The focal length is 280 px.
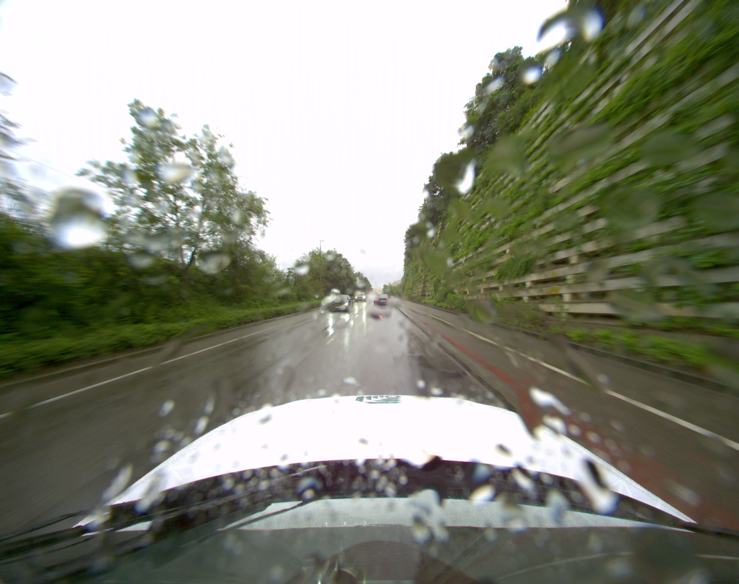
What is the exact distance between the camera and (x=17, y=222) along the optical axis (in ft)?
19.1

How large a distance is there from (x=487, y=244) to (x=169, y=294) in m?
15.5

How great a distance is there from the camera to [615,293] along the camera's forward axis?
282 inches

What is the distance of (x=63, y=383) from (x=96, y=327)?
110 inches

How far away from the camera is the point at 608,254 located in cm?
719

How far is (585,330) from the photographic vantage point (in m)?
6.42

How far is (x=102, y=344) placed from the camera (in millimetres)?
6322

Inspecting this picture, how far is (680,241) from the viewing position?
5420 millimetres

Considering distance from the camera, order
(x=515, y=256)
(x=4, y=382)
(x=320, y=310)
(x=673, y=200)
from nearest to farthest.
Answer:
1. (x=4, y=382)
2. (x=673, y=200)
3. (x=515, y=256)
4. (x=320, y=310)

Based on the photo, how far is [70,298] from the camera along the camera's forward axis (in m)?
6.55

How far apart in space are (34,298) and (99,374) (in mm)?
2455

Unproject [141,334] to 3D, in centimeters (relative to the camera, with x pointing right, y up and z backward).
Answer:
(-635, -118, -753)

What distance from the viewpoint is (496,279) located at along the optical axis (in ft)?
44.6

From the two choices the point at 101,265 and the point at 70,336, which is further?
the point at 101,265

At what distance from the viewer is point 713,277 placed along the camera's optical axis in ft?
15.9

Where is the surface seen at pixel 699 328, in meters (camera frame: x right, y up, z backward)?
(5.73, -0.66, -4.88)

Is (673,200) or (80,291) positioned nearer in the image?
(673,200)

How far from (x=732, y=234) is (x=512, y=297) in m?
7.25

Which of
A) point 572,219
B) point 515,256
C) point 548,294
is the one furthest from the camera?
point 515,256

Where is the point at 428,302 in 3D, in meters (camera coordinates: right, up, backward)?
(5.19, -1.17, -26.73)

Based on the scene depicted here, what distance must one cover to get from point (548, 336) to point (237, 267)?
15.2 metres

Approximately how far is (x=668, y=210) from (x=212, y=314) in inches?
572
